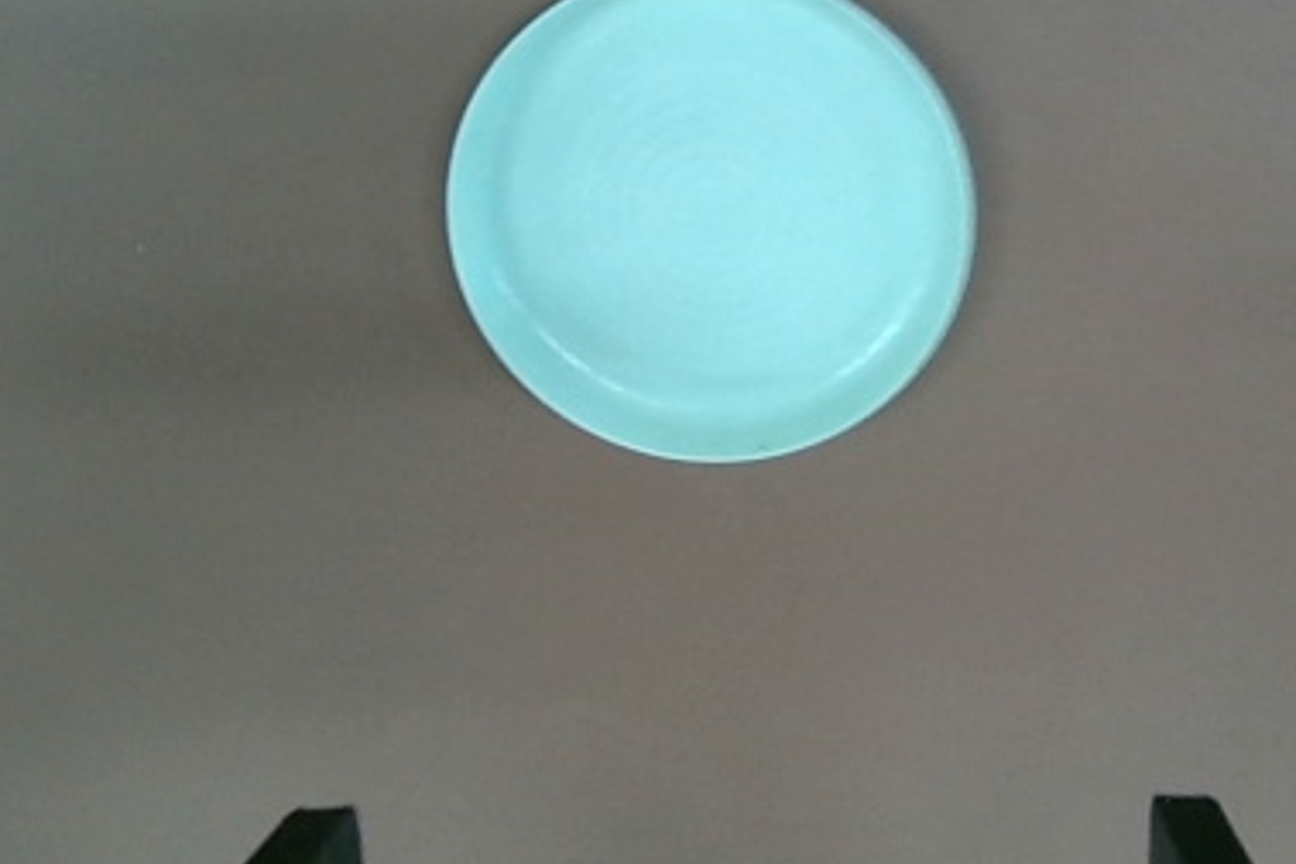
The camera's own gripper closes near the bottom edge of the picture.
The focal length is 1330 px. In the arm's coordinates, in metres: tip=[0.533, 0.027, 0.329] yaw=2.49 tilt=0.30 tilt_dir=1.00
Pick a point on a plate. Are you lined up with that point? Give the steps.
Plate: at (711, 186)
Where the gripper would land: (791, 139)
Error right in the picture ≈ -0.030 m
Error up in the picture ≈ -0.017 m
Picture right, in the arm's axes = (cos(yaw), sin(yaw)) = (cos(2.49), sin(2.49)) = (-0.795, 0.606)
Picture up, in the arm's axes = (-sin(yaw), cos(yaw)) = (-0.606, -0.795)
Move = error right * picture right + error up * picture up = -0.030 * (-0.795, 0.606) + (-0.017) * (-0.606, -0.795) = (0.034, -0.005) m
Target = tip + move = (0.533, 0.027) + (0.034, -0.005) = (0.567, 0.022) m
Length of the move = sqrt(0.034^2 + (-0.005)^2) = 0.034 m
Lined up (within 0.02 m)? 0.034 >= 0.02, so no
